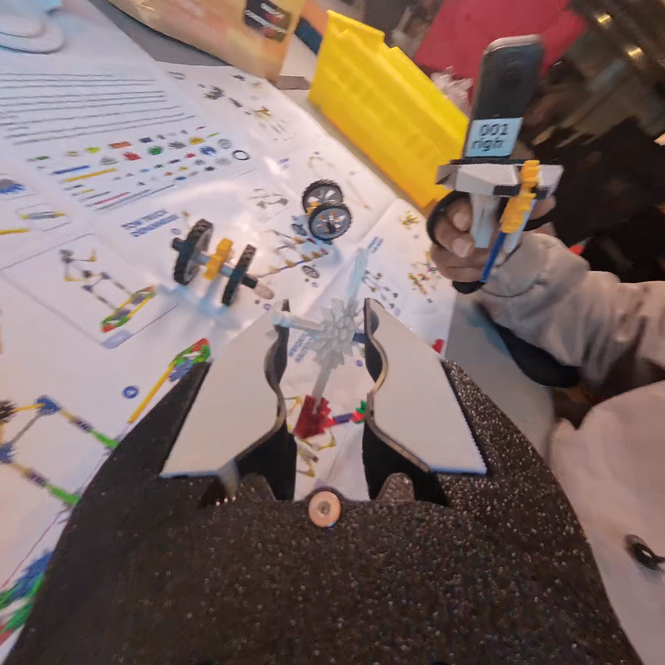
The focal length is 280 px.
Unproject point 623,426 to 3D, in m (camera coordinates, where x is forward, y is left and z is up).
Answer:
(0.276, -0.288, -0.094)

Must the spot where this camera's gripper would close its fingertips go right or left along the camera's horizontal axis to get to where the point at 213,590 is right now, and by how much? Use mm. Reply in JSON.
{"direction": "left", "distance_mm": 18}

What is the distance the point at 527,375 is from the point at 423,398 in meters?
0.376

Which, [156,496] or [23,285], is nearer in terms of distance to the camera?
[156,496]

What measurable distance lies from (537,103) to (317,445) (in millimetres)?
4774

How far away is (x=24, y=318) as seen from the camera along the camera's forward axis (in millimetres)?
141

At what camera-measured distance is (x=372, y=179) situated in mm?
432

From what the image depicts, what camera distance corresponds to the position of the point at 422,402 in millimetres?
79

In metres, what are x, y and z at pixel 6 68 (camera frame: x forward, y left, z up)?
(0.202, 0.237, 0.192)

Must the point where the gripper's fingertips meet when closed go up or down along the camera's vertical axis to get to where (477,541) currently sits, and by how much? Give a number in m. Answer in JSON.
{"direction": "down", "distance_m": 0.050}

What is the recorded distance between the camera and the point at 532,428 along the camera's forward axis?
321 mm

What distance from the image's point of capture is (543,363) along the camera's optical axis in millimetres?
371

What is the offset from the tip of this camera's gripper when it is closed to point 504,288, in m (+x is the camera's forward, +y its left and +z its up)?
(0.184, -0.207, 0.039)

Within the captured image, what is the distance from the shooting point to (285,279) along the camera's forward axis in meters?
0.244

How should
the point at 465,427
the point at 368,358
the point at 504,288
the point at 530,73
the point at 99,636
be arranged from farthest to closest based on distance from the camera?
the point at 504,288
the point at 530,73
the point at 368,358
the point at 465,427
the point at 99,636

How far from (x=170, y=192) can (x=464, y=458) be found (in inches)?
10.61

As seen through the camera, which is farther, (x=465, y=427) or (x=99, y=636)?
(x=465, y=427)

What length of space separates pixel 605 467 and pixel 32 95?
55.8 cm

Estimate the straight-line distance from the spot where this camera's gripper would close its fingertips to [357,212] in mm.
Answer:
254

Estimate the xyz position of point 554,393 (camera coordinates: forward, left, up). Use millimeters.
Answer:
(387, -308, -85)

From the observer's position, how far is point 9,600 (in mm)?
101

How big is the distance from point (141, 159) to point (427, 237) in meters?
0.361

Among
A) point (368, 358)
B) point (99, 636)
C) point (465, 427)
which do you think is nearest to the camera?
point (99, 636)

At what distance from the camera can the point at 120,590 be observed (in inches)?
1.67

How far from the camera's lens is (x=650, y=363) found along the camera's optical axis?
0.321 m

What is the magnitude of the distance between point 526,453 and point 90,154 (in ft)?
1.013

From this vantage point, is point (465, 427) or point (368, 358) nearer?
point (465, 427)
